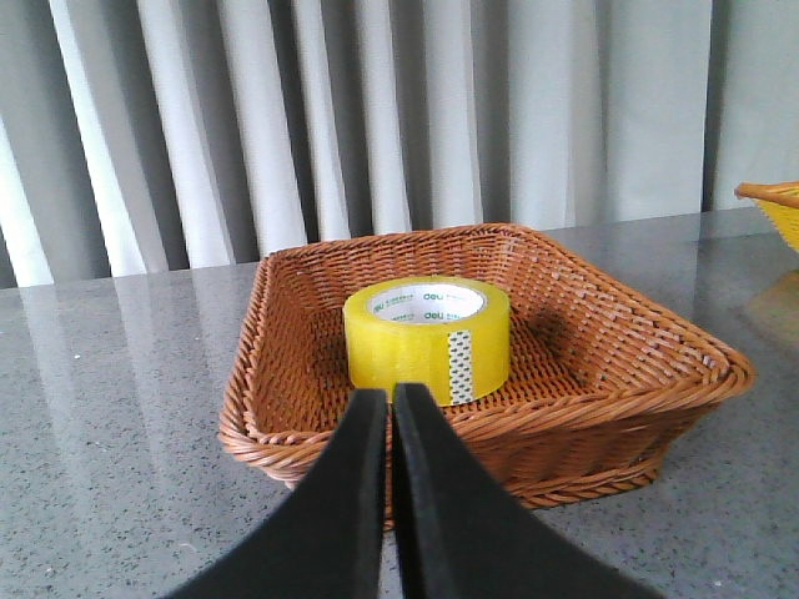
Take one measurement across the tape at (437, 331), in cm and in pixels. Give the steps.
Actual size ≈ 10.3 cm
Edge pixels: (346, 340), (508, 340)
Apparent size = 508 - 346 = 162 px
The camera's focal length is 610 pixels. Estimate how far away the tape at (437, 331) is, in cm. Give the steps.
Depth = focal length × actual size / apparent size = 610 × 10.3 / 162 = 38.8 cm
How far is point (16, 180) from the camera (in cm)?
69.8
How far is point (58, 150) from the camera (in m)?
0.724
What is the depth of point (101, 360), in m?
0.514
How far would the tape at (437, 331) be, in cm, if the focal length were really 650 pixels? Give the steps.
Depth = focal length × actual size / apparent size = 650 × 10.3 / 162 = 41.3 cm
